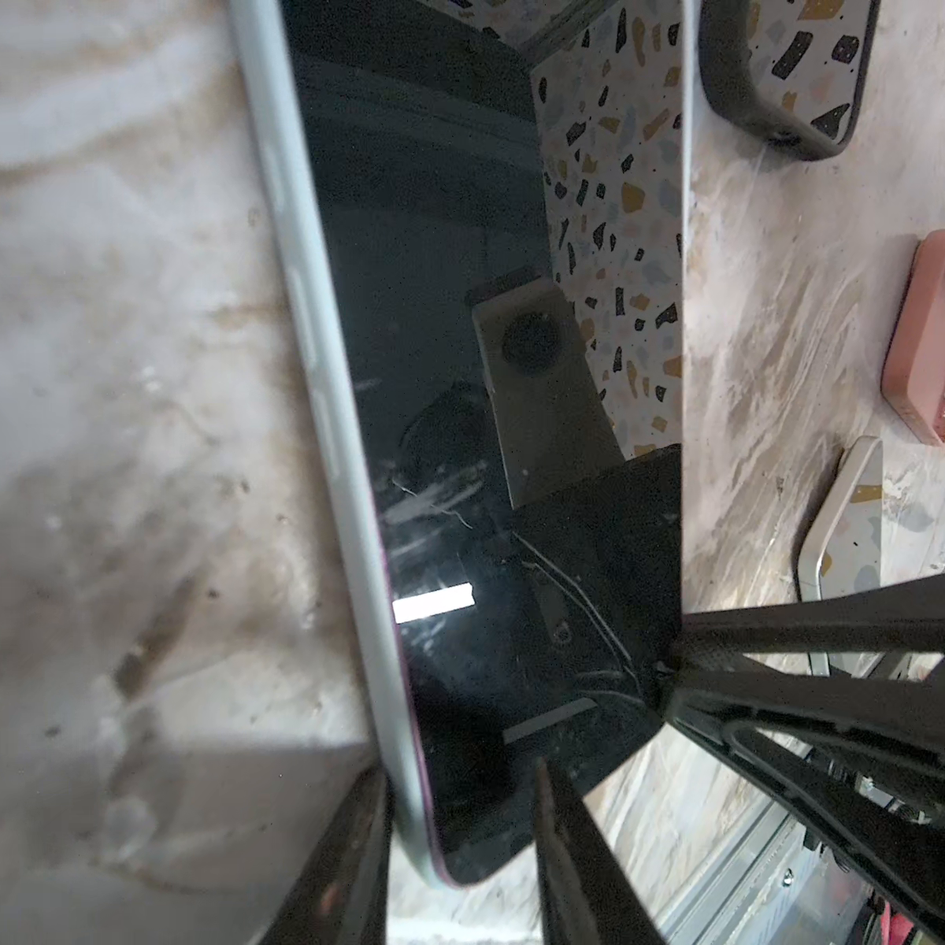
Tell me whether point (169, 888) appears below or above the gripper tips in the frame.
below
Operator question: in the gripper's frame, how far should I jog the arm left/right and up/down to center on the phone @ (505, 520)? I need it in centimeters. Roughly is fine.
right 1 cm; up 4 cm
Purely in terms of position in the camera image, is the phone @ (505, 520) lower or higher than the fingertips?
higher
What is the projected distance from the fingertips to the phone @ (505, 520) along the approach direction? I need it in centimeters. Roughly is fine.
approx. 2 cm
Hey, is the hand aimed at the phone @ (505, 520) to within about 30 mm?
no
